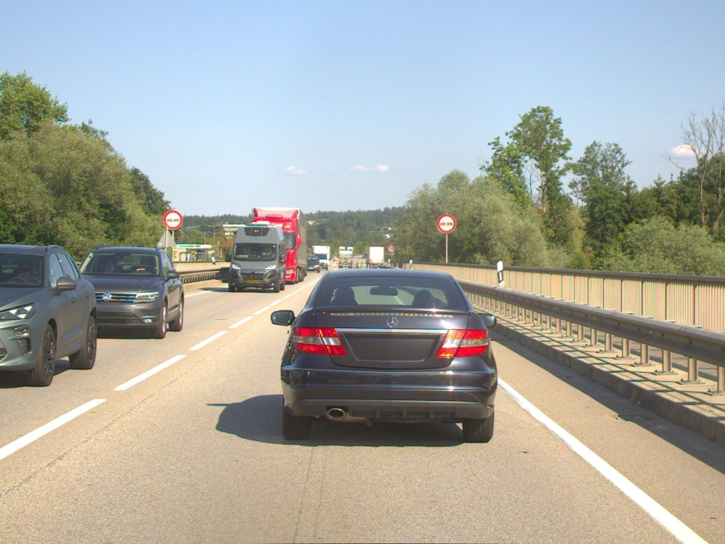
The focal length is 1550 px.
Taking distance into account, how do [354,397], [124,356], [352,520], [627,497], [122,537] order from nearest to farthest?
[122,537], [352,520], [627,497], [354,397], [124,356]

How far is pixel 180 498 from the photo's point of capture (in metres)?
9.84

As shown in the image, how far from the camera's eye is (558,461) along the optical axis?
11.9 metres

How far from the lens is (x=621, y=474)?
1128cm

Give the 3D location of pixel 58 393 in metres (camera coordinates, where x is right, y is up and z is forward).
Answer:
(-3.36, -1.33, 17.20)

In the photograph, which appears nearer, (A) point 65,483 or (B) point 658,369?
(A) point 65,483

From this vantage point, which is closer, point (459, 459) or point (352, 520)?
point (352, 520)

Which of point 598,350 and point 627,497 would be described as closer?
point 627,497

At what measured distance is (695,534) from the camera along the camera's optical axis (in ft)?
28.9

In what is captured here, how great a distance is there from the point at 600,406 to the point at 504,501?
677cm

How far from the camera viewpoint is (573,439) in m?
13.4

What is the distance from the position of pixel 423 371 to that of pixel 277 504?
6.48 feet

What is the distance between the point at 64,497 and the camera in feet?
32.2

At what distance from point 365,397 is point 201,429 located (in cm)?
320

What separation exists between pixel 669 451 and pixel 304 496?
398 cm

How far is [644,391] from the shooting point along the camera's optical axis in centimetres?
1653

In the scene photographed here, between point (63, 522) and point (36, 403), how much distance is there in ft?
23.3

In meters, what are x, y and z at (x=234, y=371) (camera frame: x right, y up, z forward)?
(-1.74, -1.34, 21.14)

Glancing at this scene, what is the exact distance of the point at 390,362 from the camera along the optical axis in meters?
11.2

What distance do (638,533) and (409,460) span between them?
3.26 meters

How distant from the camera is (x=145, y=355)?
23.8m

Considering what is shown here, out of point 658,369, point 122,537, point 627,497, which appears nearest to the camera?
point 122,537

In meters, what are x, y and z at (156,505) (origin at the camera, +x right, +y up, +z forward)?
(-1.27, -1.43, 9.57)
